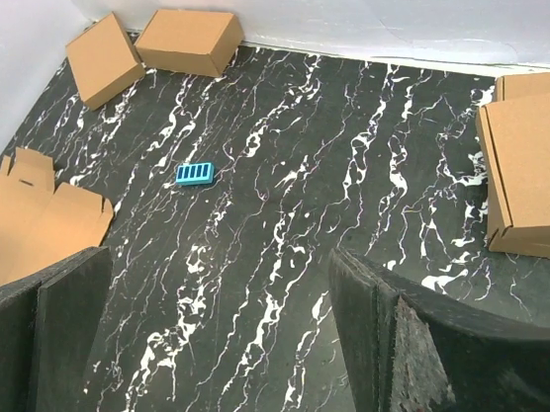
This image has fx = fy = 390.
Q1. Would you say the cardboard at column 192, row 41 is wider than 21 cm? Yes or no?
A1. no

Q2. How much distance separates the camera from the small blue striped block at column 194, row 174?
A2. 59.8 cm

